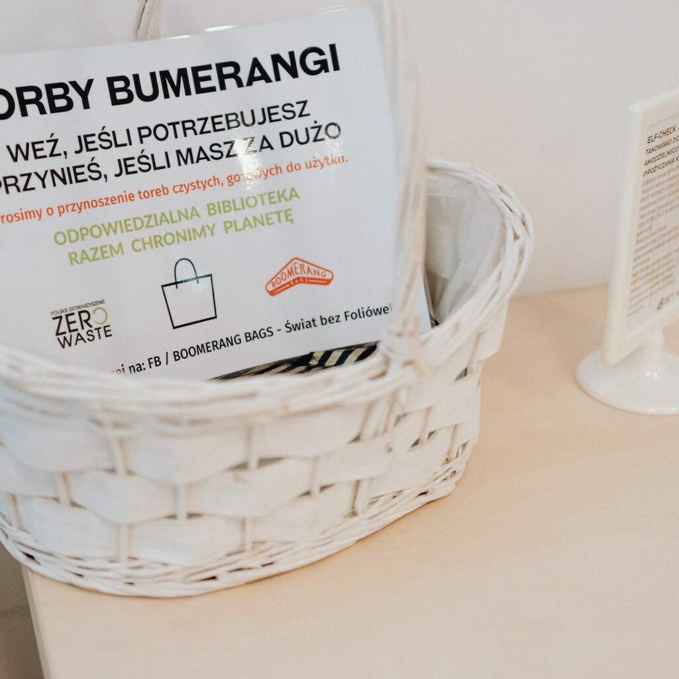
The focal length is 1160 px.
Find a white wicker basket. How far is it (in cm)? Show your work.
Position in the image: (245, 434)
Endpoints: (57, 576), (454, 164)
Size in the image = √((454 - 57)² + (576 - 164)²) = 572 px
Physical size ≈ 31.5 cm
Depth = focal length · physical size / size in the image = 1160 · 31.5 / 572 = 63.9 cm
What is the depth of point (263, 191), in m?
0.769
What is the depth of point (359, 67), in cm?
78.8
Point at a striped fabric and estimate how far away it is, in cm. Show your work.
Position in the image: (313, 360)
Endpoints: (220, 378), (437, 324)
Size in the image = √((437 - 220)² + (378 - 324)²) = 224 px
Physical size ≈ 15.2 cm
Depth = focal length · physical size / size in the image = 1160 · 15.2 / 224 = 78.7 cm
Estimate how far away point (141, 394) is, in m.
0.577
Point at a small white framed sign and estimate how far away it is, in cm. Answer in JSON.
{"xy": [661, 211], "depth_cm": 79.6}
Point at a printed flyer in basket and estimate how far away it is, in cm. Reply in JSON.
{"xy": [169, 195], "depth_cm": 74.8}
